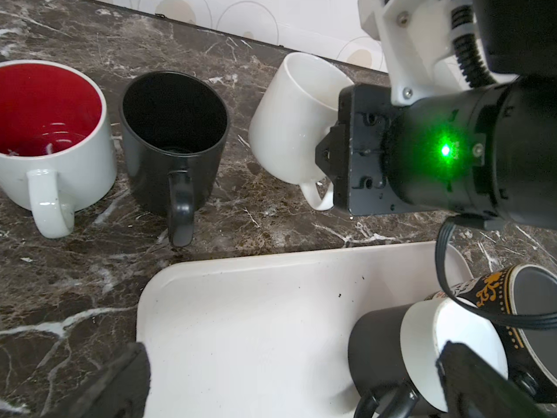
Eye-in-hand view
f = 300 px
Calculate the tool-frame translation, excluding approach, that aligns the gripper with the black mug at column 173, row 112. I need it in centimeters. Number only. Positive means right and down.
[-10.9, -3.0]
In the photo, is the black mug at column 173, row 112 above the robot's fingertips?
yes
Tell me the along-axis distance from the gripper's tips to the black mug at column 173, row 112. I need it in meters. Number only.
0.211
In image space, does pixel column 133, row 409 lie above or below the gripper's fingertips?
below
